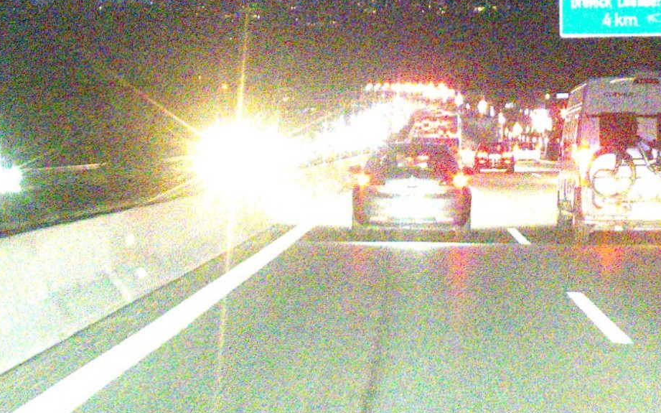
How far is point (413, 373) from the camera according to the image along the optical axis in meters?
16.2

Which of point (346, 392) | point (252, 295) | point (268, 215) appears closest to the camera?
point (346, 392)

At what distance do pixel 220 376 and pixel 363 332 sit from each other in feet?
13.0

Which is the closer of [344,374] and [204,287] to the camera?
[344,374]

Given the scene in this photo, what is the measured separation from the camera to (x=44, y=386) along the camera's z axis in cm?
1521

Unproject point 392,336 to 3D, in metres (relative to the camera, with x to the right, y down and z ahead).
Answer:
(0.48, 1.01, 19.18)

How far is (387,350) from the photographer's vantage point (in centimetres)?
1810

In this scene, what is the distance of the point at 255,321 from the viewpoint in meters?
20.7

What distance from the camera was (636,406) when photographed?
14252 millimetres

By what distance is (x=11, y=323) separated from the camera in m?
16.1

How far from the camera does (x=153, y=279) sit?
911 inches

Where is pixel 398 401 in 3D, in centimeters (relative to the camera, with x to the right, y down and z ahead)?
(40, 114, 1457)

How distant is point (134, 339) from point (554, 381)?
166 inches

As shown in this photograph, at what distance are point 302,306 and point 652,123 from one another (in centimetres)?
1295

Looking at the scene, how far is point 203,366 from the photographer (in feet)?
54.6

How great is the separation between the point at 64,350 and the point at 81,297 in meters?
1.97

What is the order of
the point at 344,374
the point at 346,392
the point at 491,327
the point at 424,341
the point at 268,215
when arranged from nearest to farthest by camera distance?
the point at 346,392, the point at 344,374, the point at 424,341, the point at 491,327, the point at 268,215

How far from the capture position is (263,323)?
812 inches

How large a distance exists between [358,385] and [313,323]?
17.0 feet

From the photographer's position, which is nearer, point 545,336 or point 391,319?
point 545,336

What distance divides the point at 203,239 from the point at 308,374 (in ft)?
41.4

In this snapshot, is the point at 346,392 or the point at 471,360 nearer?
the point at 346,392

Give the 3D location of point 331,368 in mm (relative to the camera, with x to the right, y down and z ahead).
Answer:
(10, 1082, 16662)
